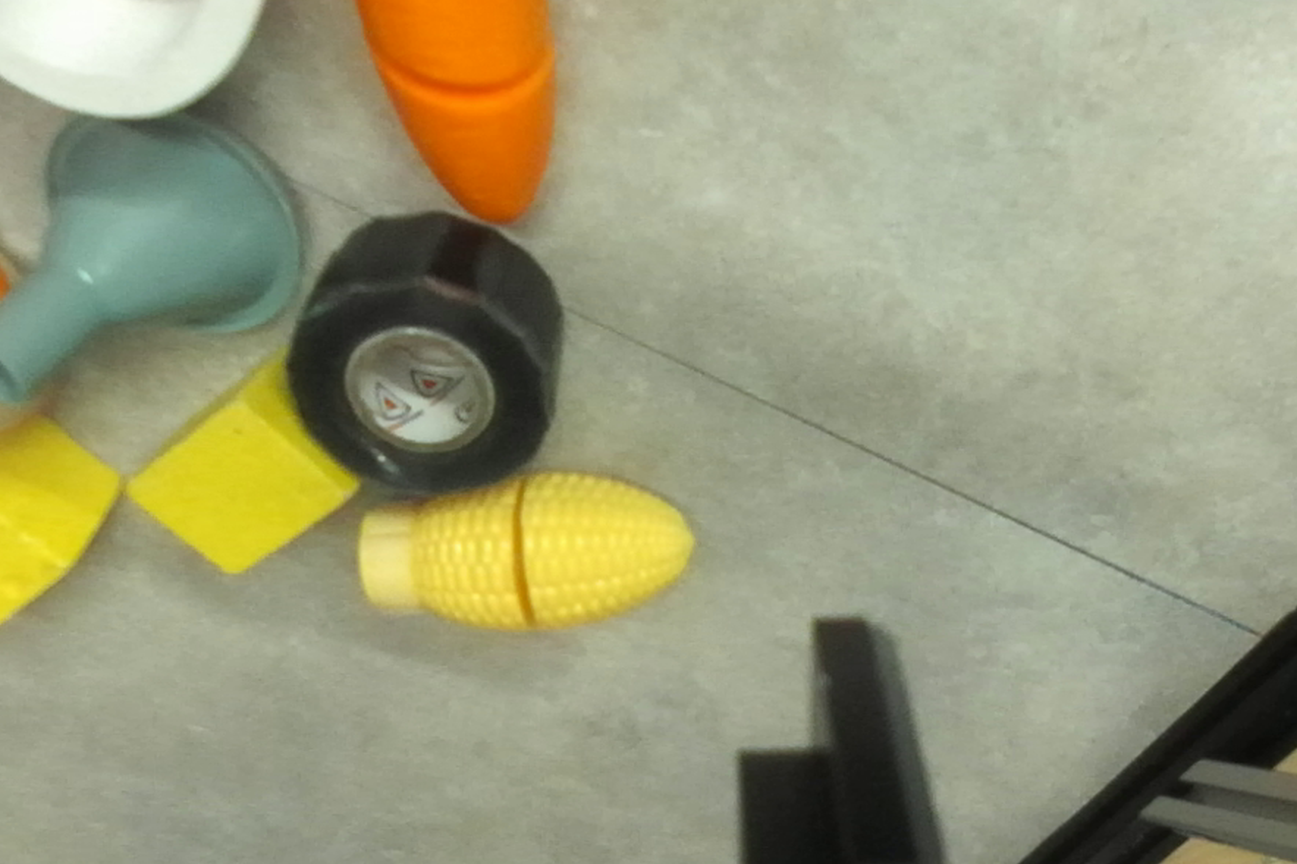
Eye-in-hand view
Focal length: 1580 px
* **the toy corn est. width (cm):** 3.5
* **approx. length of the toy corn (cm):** 8.0
